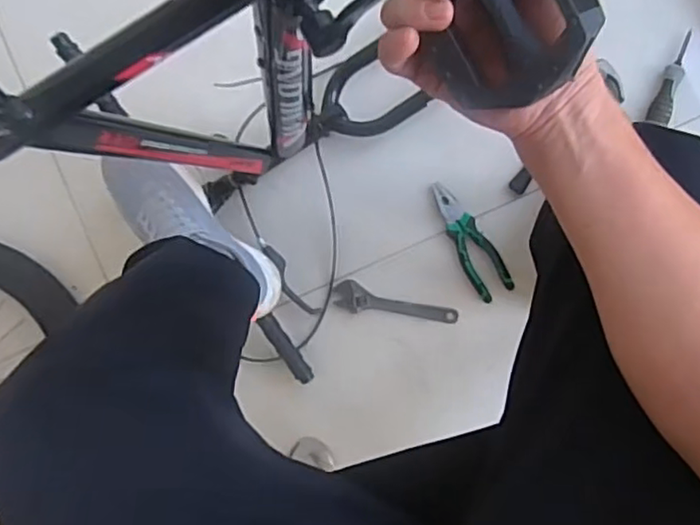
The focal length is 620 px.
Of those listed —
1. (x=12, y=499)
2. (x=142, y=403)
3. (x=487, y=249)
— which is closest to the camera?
(x=12, y=499)

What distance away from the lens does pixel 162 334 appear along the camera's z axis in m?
0.542

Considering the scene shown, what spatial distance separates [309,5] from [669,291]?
1.047 ft

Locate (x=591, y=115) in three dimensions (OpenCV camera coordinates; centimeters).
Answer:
(14.0, -8.6, 34.0)

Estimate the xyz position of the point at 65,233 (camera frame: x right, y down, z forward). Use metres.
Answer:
(-0.428, -0.046, 1.073)

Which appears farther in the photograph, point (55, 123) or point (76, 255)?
point (76, 255)

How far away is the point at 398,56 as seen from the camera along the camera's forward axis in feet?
1.152

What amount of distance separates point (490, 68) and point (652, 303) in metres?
0.162

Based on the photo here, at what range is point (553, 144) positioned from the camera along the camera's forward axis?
34.6 centimetres

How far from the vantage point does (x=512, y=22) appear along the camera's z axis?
32.2 centimetres

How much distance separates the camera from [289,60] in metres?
0.586

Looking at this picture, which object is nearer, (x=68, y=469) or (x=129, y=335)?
(x=68, y=469)

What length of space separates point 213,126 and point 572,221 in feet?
2.844

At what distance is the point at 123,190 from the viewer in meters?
0.845

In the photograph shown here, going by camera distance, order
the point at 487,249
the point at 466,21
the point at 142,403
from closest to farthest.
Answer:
1. the point at 466,21
2. the point at 142,403
3. the point at 487,249

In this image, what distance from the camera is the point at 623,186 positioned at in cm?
32.3

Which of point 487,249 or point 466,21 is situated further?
point 487,249

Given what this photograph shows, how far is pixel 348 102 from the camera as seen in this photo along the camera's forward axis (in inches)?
36.89

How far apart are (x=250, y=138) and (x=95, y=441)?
0.564 meters

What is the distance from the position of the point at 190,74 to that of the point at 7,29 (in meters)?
0.322

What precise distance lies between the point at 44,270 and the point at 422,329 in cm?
59.2

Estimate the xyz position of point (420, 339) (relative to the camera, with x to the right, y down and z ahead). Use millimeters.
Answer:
(110, 116, 937)

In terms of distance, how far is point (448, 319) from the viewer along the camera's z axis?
0.921 m
